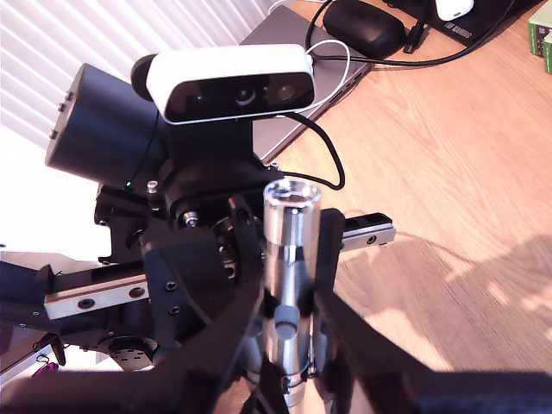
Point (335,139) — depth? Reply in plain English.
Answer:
The z-distance from the camera to point (335,139) is 0.572 m.
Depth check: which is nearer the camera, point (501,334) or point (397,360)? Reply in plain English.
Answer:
Comparing point (501,334) with point (397,360), the nearer to the camera is point (397,360).
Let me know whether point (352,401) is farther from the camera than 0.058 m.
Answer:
yes
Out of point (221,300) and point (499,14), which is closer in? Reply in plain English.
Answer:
Comparing point (221,300) with point (499,14), the nearer to the camera is point (221,300).
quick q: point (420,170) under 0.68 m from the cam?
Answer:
yes
